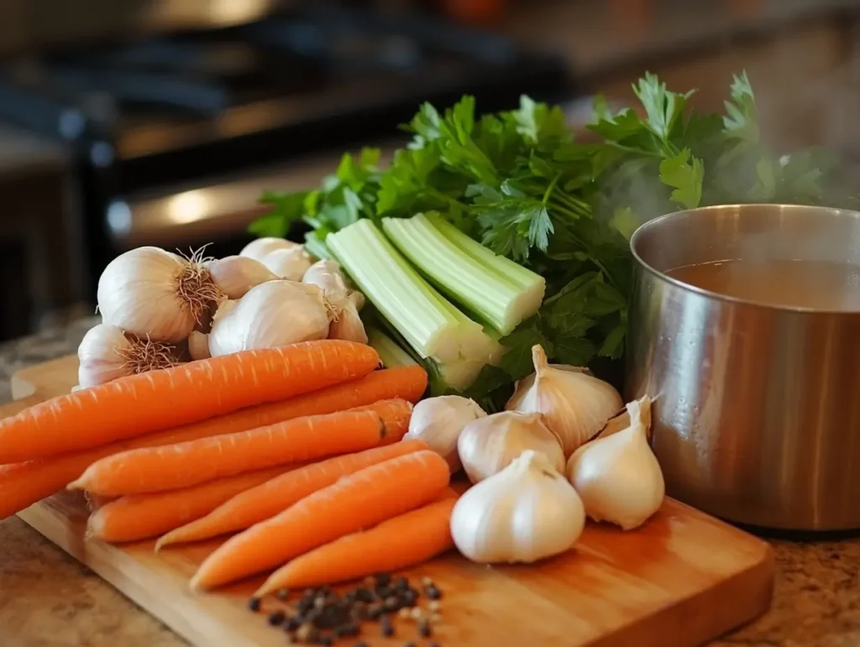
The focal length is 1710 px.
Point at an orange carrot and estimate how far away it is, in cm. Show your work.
Pixel: (231, 455)
Edge pixels: (69, 486), (384, 426)
Size in pixels = sqrt((384 - 69)^2 + (486 - 426)^2) = 321 px
Actual size: about 13.0 cm
Distance from the camera = focal length * actual size / size in pixels = 1710 * 13.0 / 321 = 69.3 cm
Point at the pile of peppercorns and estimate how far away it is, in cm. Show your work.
Pixel: (356, 611)
Edge pixels: (251, 609), (438, 602)
Size in pixels = sqrt((438 - 251)^2 + (609 - 602)^2) = 187 px
Actual size: about 6.9 cm
Distance from the camera = focal length * actual size / size in pixels = 1710 * 6.9 / 187 = 63.1 cm
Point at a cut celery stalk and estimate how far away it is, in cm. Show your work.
Pixel: (406, 296)
Edge pixels: (338, 231), (485, 362)
Size in pixels = sqrt((485 - 338)^2 + (362 - 231)^2) = 197 px
Actual size: about 8.9 cm
Distance from the camera = focal length * actual size / size in pixels = 1710 * 8.9 / 197 = 77.3 cm
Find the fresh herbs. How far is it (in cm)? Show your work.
Pixel: (561, 199)
Edge pixels: (251, 228), (823, 169)
Size in pixels = sqrt((823 - 251)^2 + (228 - 169)^2) = 575 px
Actual size: about 26.4 cm
Distance from the camera = focal length * actual size / size in pixels = 1710 * 26.4 / 575 = 78.5 cm
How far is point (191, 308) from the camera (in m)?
0.747
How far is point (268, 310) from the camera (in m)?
0.741
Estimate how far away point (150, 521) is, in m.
0.672
